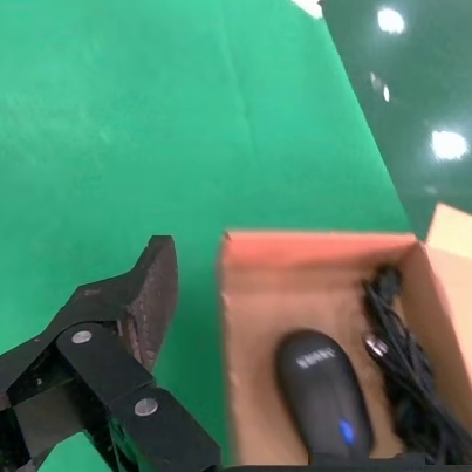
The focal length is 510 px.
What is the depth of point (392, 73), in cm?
181.0
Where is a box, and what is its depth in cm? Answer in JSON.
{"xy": [294, 274], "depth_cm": 44.3}
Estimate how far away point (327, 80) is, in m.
0.630
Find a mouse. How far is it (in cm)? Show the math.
Pixel: (315, 373)
Endpoints: (289, 409), (359, 385)
Apparent size = sqrt((359 - 289)^2 + (409 - 385)^2) = 74 px
Real size: about 5.4 cm
Depth = focal length * real size / apparent size = 510 * 5.4 / 74 = 37.2 cm
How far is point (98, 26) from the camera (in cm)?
55.7
